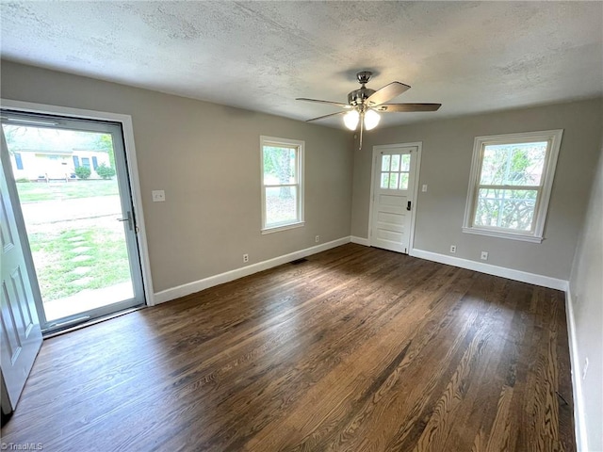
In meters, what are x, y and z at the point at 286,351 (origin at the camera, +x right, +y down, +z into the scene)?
(-0.13, 1.08, 2.16)

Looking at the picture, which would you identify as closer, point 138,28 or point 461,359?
point 138,28

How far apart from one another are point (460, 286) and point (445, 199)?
1470mm

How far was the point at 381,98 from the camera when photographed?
6.59 ft

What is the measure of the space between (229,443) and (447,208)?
417cm

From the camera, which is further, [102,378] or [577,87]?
[577,87]

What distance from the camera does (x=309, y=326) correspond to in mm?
2520

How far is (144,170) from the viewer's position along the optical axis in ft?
8.71

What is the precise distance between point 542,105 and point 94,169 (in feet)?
16.9

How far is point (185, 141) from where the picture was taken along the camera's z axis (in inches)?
114

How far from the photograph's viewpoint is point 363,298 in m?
3.10

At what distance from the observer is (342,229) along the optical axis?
210 inches

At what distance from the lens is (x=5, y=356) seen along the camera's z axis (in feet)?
5.24

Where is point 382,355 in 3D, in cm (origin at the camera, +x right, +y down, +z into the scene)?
(69, 110, 212)

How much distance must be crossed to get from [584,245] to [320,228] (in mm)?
3421

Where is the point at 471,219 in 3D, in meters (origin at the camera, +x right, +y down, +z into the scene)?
(2.65, -0.10, 3.92)

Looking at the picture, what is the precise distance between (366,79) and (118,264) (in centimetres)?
308

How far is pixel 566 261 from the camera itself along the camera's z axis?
10.6ft

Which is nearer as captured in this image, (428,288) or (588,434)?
(588,434)

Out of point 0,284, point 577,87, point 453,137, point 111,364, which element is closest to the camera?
point 0,284

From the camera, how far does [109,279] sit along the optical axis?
2.68 meters

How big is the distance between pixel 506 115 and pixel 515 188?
1.01 meters

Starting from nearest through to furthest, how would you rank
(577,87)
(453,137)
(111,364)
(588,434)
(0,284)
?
(588,434), (0,284), (111,364), (577,87), (453,137)
